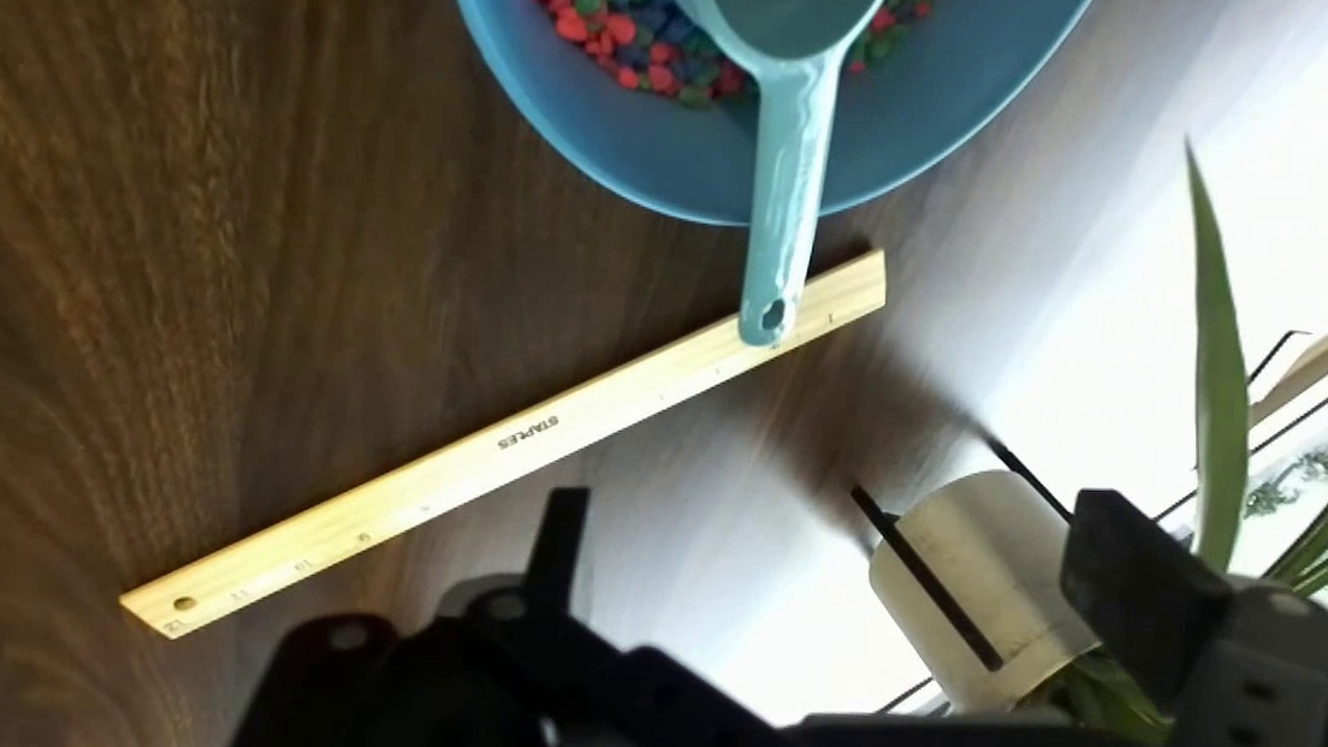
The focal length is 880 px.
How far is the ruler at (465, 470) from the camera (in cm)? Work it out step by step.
Real span ≈ 31.3 cm
Edge pixels: (140, 621), (886, 277)
Span in pixels = √((886 − 140)² + (621 − 277)²) = 821 px
Depth = focal length × real span / span in pixels = 880 × 31.3 / 821 = 33.5 cm
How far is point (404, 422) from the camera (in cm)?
31.8
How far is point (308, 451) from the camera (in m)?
0.31
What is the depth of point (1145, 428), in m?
0.54
